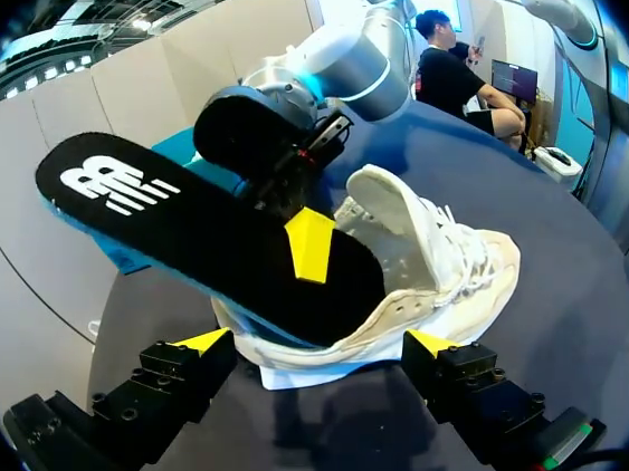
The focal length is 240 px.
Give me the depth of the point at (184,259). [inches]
Roughly 3.4 in from the viewpoint.

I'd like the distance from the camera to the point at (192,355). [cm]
7.1 cm from the camera.

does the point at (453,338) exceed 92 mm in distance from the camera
yep

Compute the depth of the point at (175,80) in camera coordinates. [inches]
Estimated at 69.6 in.

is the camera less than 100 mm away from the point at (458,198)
nope

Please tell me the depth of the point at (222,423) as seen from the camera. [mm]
162 mm, roughly.

